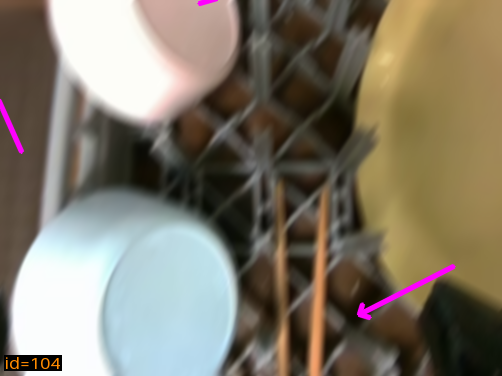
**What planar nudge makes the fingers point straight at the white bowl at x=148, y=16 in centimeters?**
About 3.1 cm left and 5.1 cm up.

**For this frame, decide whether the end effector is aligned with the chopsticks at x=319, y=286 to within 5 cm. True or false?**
False.

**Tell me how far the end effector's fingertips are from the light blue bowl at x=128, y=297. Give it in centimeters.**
About 10.0 cm from the light blue bowl at x=128, y=297.

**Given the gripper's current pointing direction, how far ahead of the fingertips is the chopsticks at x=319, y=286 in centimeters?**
That'd be 13.2 cm.

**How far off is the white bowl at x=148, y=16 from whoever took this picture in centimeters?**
Depth: 21.7 cm.

